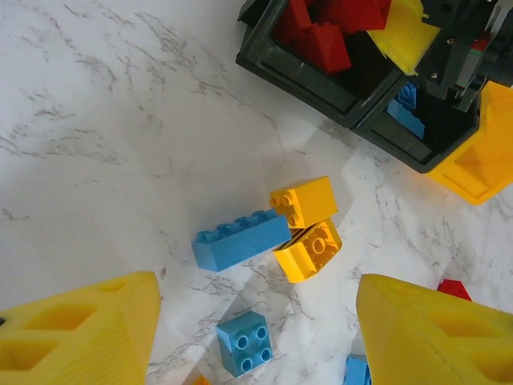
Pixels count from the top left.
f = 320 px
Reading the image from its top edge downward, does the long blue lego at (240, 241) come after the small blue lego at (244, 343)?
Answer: no
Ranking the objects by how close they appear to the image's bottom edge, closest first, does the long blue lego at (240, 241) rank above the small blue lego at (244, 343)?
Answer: no
